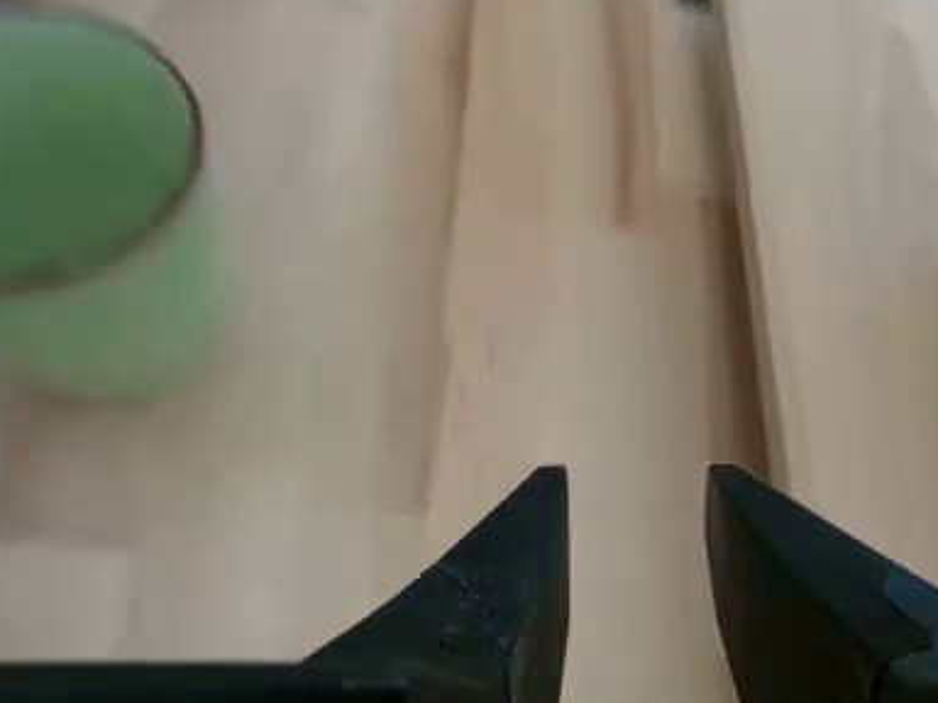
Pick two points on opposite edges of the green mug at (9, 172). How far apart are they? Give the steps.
Physical span ≈ 9.9 cm
Edges: (9, 8), (9, 374)
Span in the image = 374 − 8 = 366 px
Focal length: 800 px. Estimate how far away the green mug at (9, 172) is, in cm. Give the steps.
Depth = focal length × physical span ÷ span in the image = 800 × 9.9 ÷ 366 = 21.6 cm
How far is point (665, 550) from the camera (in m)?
0.299
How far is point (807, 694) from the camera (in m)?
0.073
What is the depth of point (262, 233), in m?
0.313
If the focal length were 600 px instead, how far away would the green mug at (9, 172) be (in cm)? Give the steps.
Depth = focal length × physical span ÷ span in the image = 600 × 9.9 ÷ 366 = 16.2 cm
